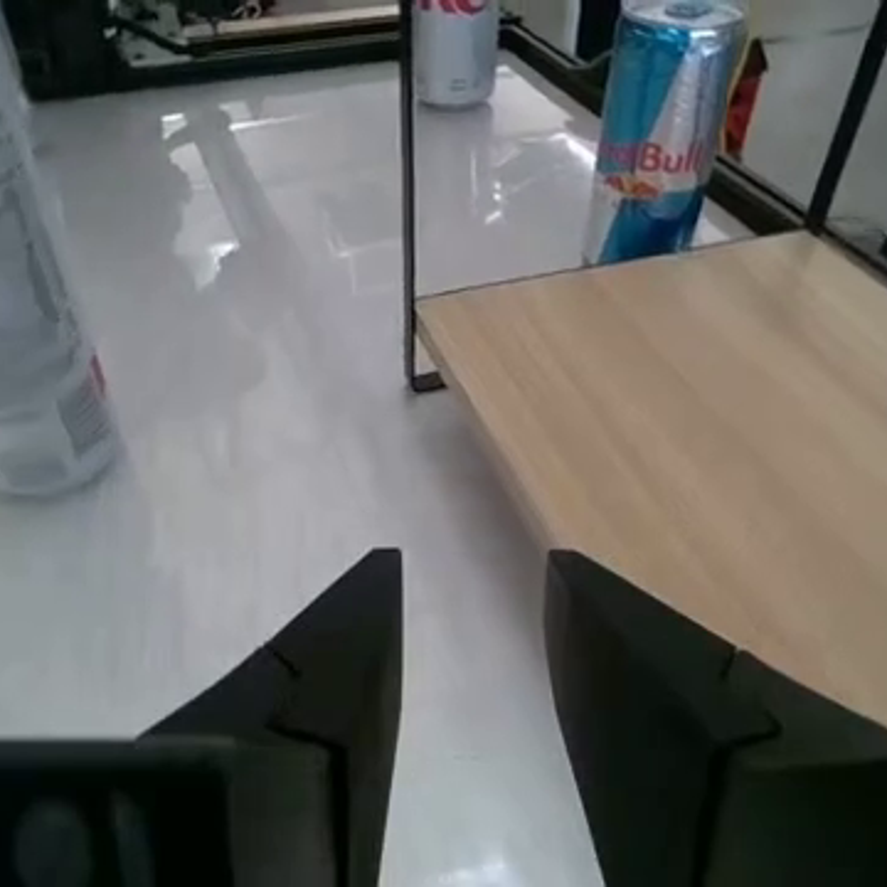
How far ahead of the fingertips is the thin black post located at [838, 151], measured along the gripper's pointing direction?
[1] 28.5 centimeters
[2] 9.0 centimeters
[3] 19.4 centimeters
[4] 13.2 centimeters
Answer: [1]
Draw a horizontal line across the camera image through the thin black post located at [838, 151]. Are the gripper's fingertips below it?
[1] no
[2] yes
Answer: [2]
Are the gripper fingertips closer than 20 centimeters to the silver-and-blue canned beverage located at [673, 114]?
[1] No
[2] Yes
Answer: [1]
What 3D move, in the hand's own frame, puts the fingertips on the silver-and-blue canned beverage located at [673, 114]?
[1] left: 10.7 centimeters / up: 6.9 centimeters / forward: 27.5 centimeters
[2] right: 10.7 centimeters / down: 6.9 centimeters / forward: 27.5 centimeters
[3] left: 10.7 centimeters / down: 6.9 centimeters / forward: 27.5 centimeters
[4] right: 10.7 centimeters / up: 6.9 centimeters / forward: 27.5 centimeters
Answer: [4]
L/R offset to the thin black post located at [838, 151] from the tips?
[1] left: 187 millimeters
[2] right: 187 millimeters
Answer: [2]
